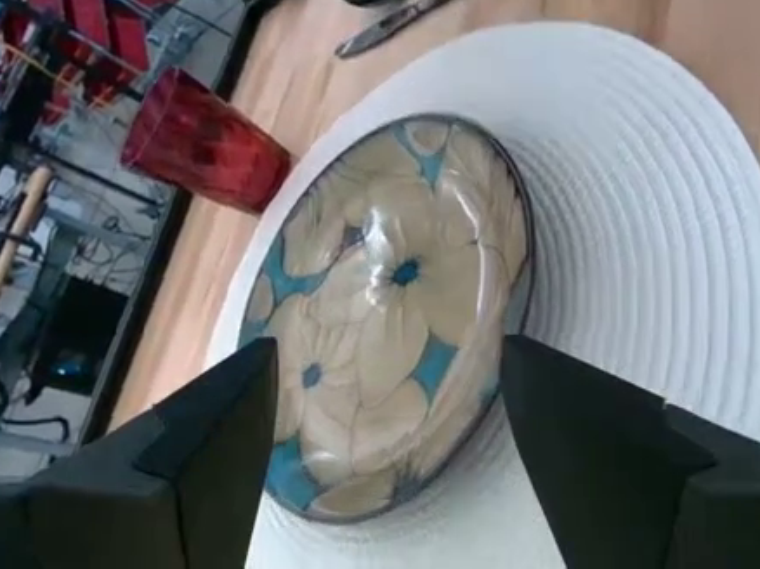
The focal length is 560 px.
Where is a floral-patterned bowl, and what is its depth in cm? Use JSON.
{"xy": [394, 285], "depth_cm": 30.5}
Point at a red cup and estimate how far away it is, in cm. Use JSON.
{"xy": [196, 144], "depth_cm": 42.5}
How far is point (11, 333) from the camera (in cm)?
251.8
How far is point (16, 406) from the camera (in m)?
2.580
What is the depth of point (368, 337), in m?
0.306
